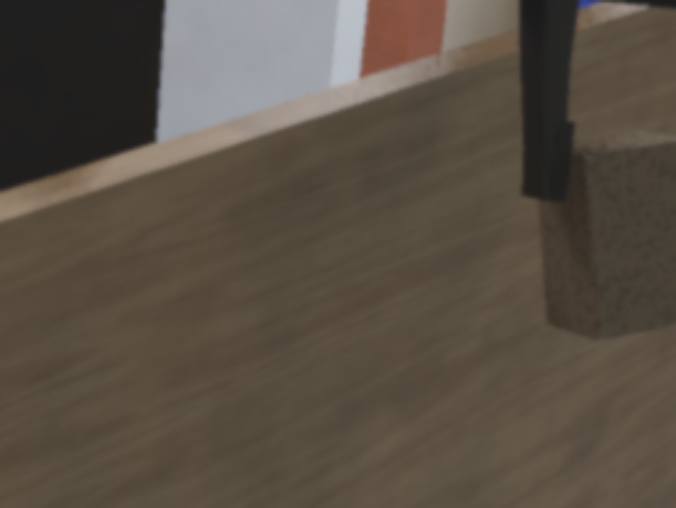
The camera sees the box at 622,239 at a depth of 78.9 centimetres.
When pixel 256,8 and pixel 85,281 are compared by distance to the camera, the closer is pixel 85,281.
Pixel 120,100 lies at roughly 81.9 centimetres from the camera.
